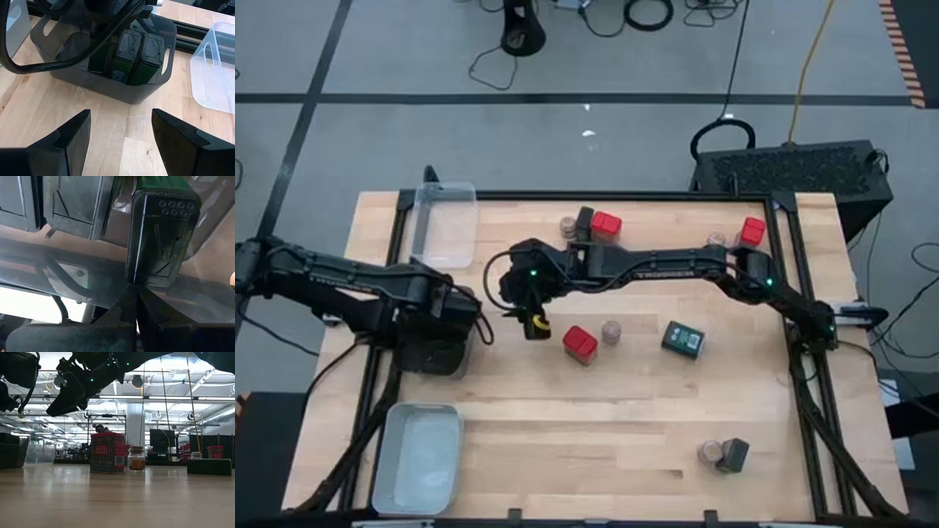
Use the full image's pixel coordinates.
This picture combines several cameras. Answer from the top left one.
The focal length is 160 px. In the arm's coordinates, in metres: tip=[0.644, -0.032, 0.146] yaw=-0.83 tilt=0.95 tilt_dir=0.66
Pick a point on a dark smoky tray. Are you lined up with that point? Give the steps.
Dark smoky tray: at (127, 92)
Going straight down, the gripper lands at: (102, 155)
Offset right in the picture ≈ 0.031 m
Offset up in the picture ≈ 0.079 m
Picture right, in the arm's axes = (cos(yaw), sin(yaw)) = (cos(-0.83), sin(-0.83)) = (0.675, -0.738)
Picture up, in the arm's axes = (-sin(yaw), cos(yaw)) = (0.738, 0.675)
Move = offset right × picture right + offset up × picture up = 0.031 × (0.675, -0.738) + 0.079 × (0.738, 0.675) = (0.079, 0.030) m
Target = tip + move = (0.644, -0.032) + (0.079, 0.030) = (0.723, -0.002) m
Length of the move = √(0.079² + 0.030²) = 0.085 m
Lined up (within 0.02 m)? 0.085 ≥ 0.02, so no
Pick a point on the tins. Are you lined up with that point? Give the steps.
Tins: at (128, 46)
Going straight down, the gripper lands at: (102, 155)
Offset right in the picture ≈ 0.024 m
Offset up in the picture ≈ 0.121 m
Picture right, in the arm's axes = (cos(yaw), sin(yaw)) = (cos(-0.83), sin(-0.83)) = (0.675, -0.738)
Picture up, in the arm's axes = (-sin(yaw), cos(yaw)) = (0.738, 0.675)
Move = offset right × picture right + offset up × picture up = 0.024 × (0.675, -0.738) + 0.121 × (0.738, 0.675) = (0.105, 0.064) m
Target = tip + move = (0.644, -0.032) + (0.105, 0.064) = (0.749, 0.032) m
Length of the move = √(0.105² + 0.064²) = 0.123 m
Lined up (within 0.02 m)? 0.123 ≥ 0.02, so no
